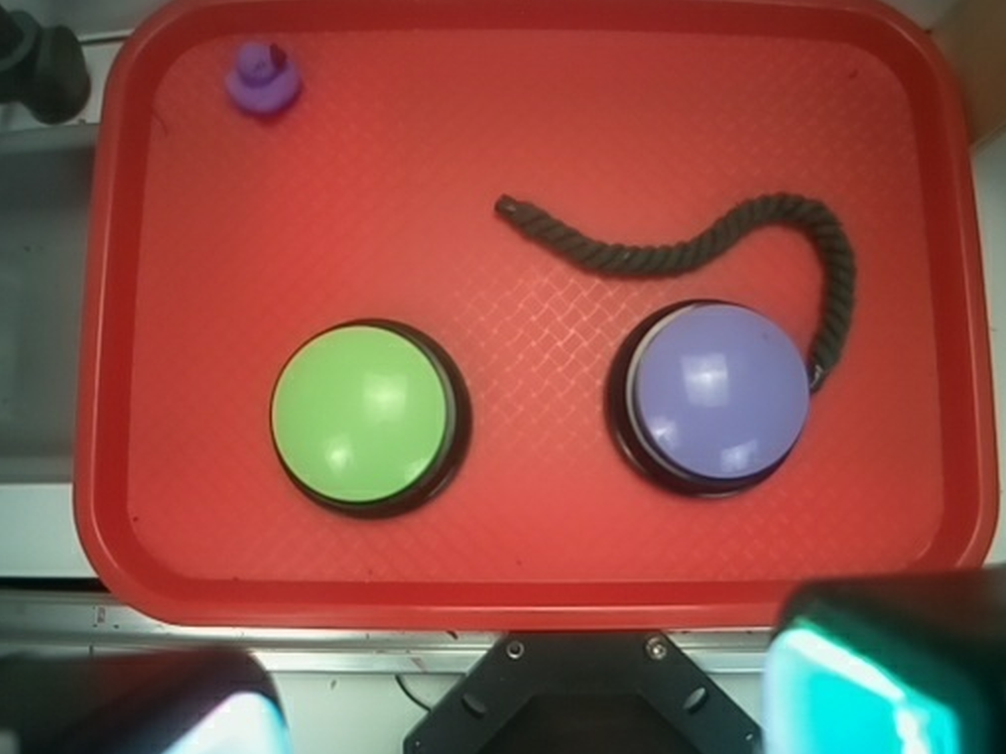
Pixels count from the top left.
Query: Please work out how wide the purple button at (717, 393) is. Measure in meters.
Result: Just about 0.074 m.
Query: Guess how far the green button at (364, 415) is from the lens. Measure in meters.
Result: 0.256 m from the camera.
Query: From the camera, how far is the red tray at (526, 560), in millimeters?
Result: Roughly 287 mm from the viewpoint.
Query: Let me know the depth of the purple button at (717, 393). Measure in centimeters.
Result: It's about 25.7 cm away.
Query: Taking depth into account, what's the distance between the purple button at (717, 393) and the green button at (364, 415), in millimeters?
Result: Looks like 139 mm.
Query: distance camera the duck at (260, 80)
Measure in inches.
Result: I'd estimate 11.2 in.
